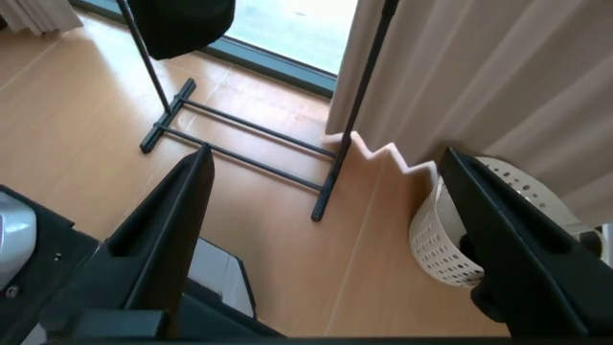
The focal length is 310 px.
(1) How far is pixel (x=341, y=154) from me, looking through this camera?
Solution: approx. 1112 mm
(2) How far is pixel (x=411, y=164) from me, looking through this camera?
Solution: approx. 1306 mm
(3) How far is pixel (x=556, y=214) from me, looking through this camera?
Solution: approx. 967 mm
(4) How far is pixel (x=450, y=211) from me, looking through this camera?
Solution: approx. 1240 mm
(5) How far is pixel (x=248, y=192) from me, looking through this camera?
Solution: approx. 1245 mm
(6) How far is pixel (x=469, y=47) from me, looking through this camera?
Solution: approx. 826 mm
